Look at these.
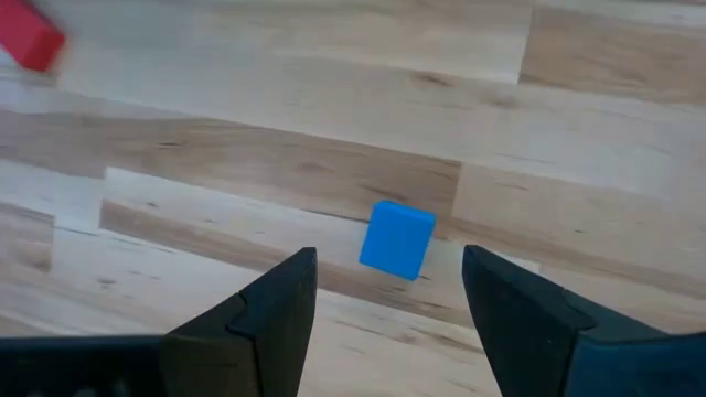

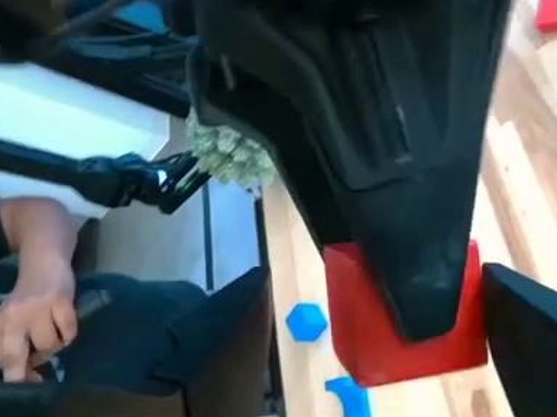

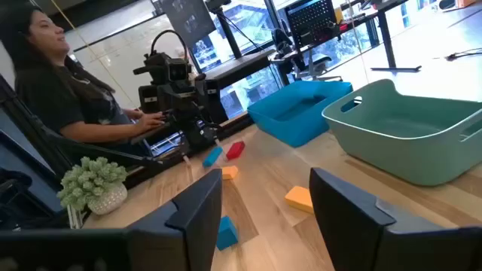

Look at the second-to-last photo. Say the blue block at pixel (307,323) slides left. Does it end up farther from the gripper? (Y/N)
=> Y
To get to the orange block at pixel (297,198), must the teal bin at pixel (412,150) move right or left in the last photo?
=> Left
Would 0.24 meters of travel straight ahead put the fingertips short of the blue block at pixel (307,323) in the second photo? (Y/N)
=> Y
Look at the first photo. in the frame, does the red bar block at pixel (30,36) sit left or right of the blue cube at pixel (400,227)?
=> Left
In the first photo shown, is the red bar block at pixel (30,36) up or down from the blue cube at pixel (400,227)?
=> Up
